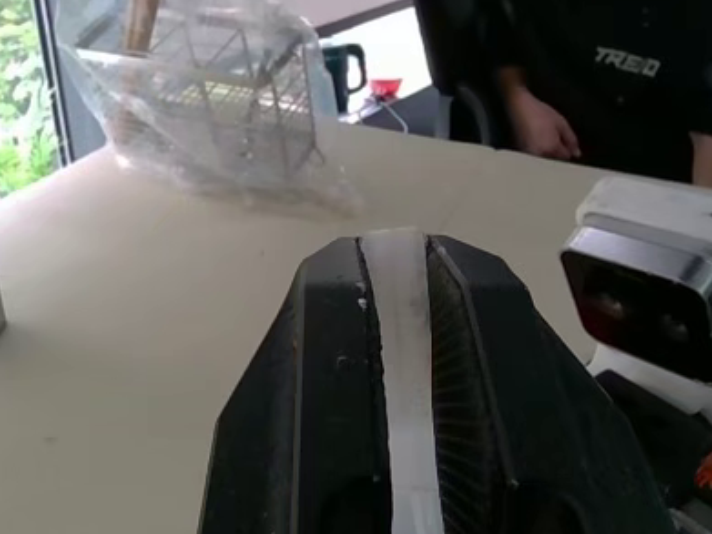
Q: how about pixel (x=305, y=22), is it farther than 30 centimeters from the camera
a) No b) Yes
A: b)
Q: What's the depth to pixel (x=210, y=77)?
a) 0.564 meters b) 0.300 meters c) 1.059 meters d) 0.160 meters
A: a)
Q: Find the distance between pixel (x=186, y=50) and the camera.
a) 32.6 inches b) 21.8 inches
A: b)
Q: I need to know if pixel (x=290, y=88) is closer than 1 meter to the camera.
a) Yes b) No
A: a)
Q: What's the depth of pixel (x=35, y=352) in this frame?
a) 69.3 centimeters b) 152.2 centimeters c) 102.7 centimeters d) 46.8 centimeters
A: d)
